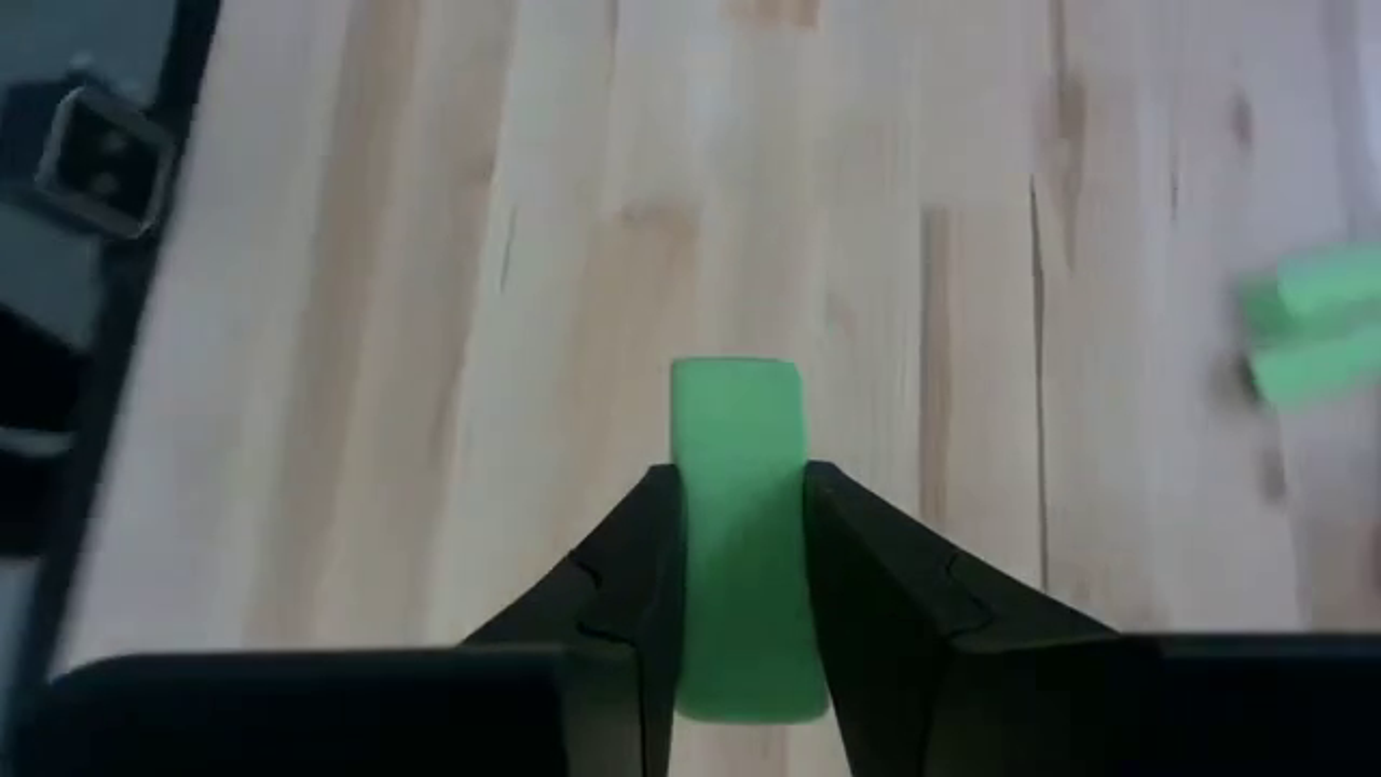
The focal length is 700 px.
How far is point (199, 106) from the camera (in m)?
0.310
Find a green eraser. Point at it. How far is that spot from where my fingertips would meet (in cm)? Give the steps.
Where the fingertips would meet: at (754, 502), depth ≈ 10.9 cm
Green eraser: at (749, 659), depth ≈ 8.8 cm
Ahead = object depth - fingertip depth = 8.8 - 10.9 = -2.1 cm
Right of the fingertips ≈ -0.3 cm
Down from the fingertips ≈ 1.6 cm
Straight-line distance = √(ahead² + right² + down²) = √((-2.1)² + (-0.3)² + 1.6²) = 2.7 cm
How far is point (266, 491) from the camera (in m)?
0.268
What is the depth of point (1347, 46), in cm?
28.1
